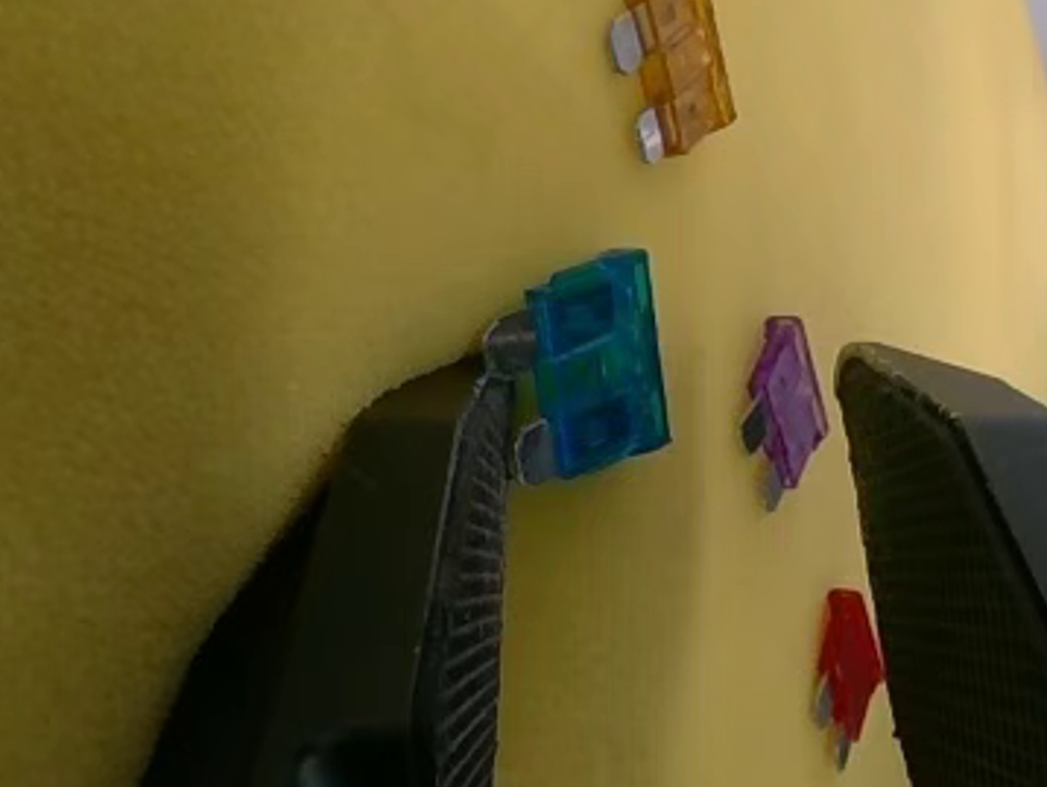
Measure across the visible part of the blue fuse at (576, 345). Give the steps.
Actual size ≈ 1.7 cm
Edge pixels: (556, 273), (611, 464)
Size in the image = √((611 − 556)² + (464 − 273)²) = 199 px
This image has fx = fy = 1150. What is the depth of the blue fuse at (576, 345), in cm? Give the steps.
Distance = focal length × actual size ÷ size in the image = 1150 × 1.7 ÷ 199 = 9.8 cm
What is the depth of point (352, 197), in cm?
8.0
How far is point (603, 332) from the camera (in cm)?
10.0
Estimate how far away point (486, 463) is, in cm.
8.0
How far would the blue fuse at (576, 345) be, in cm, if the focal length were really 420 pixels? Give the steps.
Distance = focal length × actual size ÷ size in the image = 420 × 1.7 ÷ 199 = 3.6 cm
